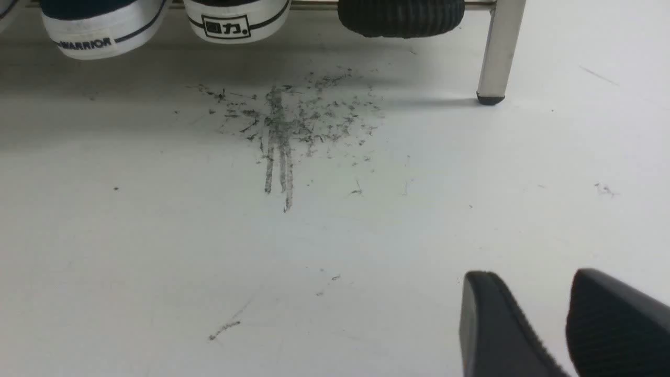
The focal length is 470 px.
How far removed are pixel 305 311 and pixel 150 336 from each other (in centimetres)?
7.9

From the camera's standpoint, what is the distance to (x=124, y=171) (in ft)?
1.101

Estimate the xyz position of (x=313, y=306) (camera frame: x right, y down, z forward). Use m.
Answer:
(-0.017, 0.058, 0.254)

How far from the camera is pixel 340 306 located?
0.254 meters

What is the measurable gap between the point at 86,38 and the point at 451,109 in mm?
266

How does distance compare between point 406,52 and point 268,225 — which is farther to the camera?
point 406,52

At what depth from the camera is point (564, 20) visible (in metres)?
0.504

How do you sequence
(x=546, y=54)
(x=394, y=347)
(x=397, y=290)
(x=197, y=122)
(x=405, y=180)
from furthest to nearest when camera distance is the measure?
(x=546, y=54) → (x=197, y=122) → (x=405, y=180) → (x=397, y=290) → (x=394, y=347)

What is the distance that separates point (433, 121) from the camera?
37.5 centimetres

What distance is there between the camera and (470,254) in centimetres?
27.8

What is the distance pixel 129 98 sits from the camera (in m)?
0.405

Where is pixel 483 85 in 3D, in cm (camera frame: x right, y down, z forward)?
(11.1, -8.9, 38.0)

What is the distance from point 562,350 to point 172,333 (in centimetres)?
19.5

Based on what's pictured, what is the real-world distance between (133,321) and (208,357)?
0.157 ft

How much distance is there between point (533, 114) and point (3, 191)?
0.391m

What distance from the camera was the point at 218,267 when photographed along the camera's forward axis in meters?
0.274

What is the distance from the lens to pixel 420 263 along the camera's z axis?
0.274 metres

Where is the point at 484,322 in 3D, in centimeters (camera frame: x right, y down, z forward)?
(2.6, 2.4, 9.0)

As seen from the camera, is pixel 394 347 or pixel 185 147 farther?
pixel 185 147

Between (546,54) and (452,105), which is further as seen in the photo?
(546,54)

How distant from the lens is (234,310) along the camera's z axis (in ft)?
0.830

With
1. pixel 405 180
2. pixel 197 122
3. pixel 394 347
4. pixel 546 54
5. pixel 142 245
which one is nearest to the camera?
pixel 394 347

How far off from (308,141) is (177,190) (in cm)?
10.0
